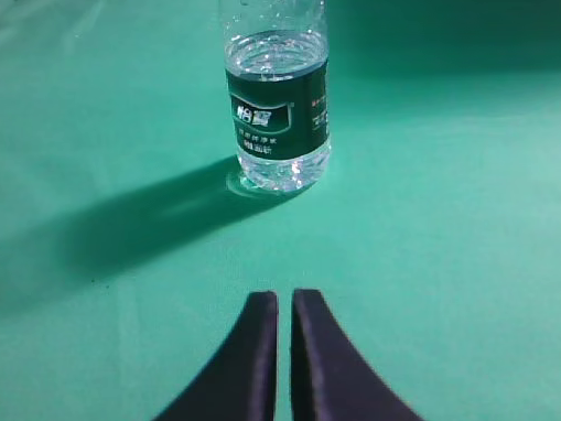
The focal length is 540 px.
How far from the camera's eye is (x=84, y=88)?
475 mm

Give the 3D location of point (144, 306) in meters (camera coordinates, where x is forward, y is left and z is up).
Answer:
(0.291, 0.072, -0.051)

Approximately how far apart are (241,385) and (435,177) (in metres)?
0.291

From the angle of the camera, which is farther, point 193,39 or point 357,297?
point 193,39

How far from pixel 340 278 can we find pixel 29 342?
0.164m

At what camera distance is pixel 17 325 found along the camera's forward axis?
289mm

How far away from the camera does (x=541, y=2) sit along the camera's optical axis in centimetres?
52.7

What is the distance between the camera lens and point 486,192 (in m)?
0.334

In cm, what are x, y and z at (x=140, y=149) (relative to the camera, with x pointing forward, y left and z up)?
(40.0, 10.4, 4.5)

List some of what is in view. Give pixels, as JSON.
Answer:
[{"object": "clear water bottle", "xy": [277, 97]}]

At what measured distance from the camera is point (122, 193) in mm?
363

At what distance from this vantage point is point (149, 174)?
37.6 centimetres

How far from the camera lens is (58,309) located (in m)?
0.295

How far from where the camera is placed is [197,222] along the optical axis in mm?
337

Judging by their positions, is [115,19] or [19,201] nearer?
[19,201]

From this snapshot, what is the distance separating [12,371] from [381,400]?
0.245 m

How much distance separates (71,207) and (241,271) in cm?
13.3

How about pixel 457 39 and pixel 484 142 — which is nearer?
pixel 484 142
